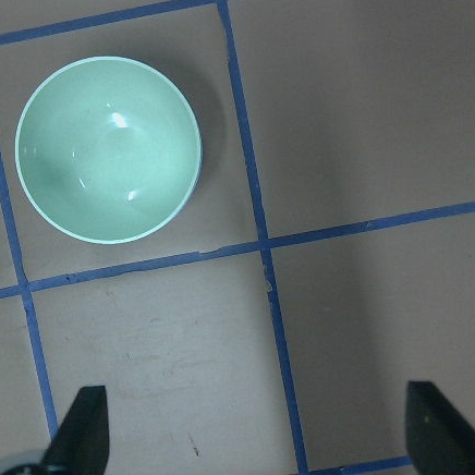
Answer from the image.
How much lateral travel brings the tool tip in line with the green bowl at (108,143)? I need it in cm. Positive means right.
-11.4
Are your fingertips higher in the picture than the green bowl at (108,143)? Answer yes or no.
No
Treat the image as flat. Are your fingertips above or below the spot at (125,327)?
Below
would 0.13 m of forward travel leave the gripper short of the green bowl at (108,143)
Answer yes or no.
Yes
